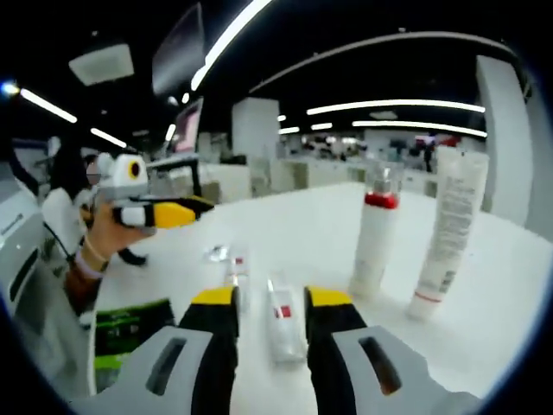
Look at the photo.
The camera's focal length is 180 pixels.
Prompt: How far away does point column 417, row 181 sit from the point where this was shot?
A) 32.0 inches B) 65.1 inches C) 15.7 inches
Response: B

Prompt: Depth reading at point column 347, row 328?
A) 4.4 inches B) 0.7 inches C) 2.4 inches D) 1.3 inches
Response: C

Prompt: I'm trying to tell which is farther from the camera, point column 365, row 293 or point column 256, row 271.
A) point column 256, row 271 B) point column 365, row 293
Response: A

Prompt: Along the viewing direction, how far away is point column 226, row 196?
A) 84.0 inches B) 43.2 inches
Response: A

